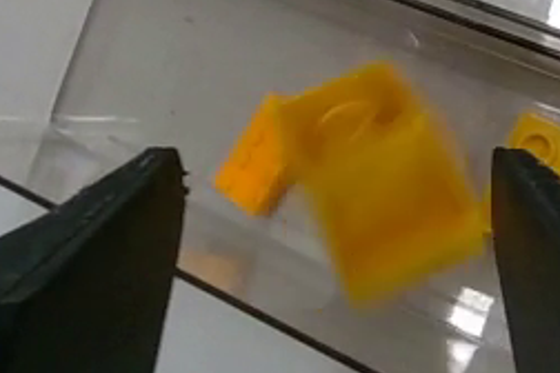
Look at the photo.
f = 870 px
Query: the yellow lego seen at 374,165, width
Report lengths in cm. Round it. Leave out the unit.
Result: 3
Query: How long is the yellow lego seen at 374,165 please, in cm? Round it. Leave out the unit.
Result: 5
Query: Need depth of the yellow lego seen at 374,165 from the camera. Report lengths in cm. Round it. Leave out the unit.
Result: 19
